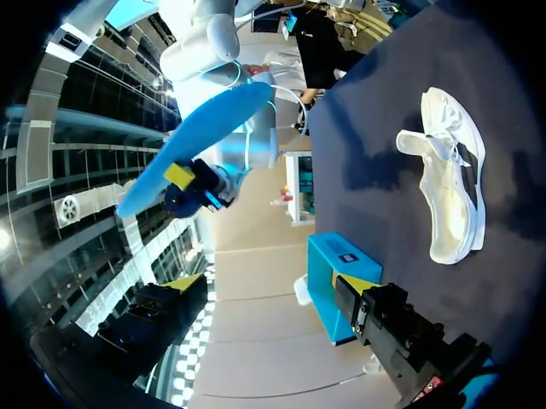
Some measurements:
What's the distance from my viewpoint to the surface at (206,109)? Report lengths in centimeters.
About 15.0 cm.
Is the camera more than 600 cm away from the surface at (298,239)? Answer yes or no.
no
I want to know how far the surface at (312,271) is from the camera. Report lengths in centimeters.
80.6 cm from the camera.
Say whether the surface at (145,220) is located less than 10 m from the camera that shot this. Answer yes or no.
yes
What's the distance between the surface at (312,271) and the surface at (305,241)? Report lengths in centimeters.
Close to 212.4 cm.
